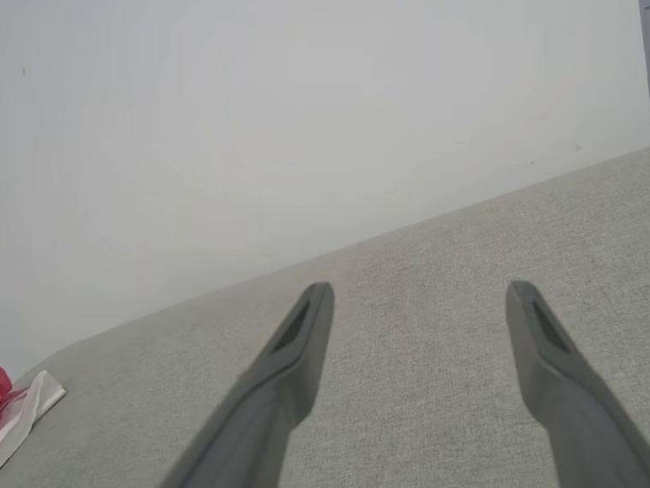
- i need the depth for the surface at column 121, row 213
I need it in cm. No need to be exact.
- Approximately 71 centimeters
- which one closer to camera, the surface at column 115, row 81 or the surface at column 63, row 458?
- The surface at column 63, row 458
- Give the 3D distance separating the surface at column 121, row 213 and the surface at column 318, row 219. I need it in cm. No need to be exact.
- Approximately 30 centimeters
